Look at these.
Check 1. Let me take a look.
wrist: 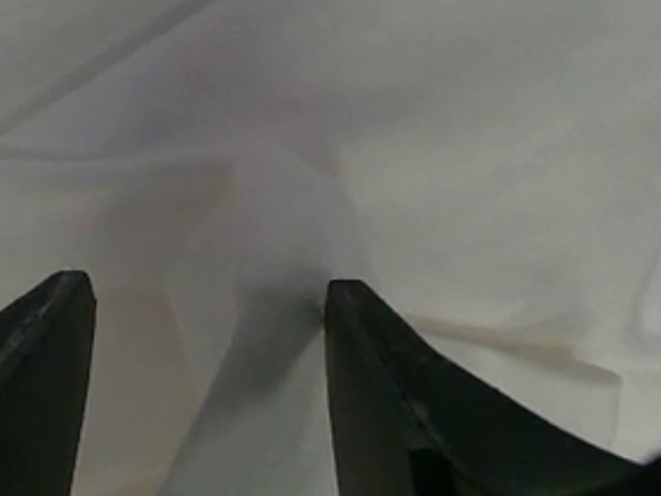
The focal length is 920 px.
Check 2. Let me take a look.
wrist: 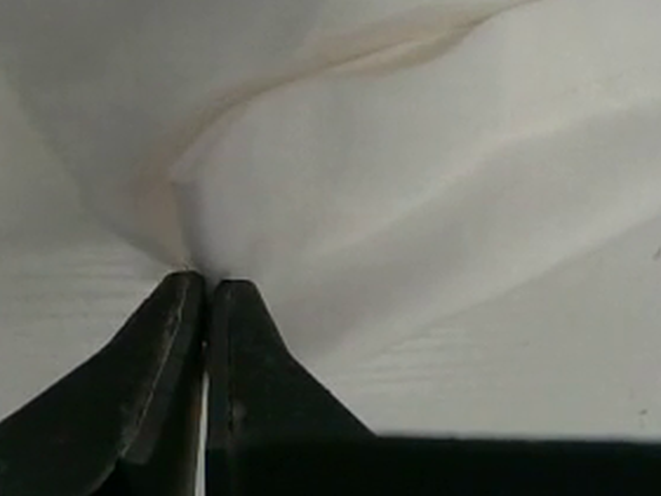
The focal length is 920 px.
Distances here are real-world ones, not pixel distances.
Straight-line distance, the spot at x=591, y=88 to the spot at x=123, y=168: 89 mm.
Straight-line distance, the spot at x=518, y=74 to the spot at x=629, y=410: 114 mm.
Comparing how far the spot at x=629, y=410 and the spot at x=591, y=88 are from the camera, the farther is the spot at x=629, y=410.
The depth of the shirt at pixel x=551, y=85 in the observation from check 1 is 205 mm.
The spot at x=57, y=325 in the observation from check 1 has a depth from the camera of 120 mm.
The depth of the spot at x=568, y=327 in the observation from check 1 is 236 mm.
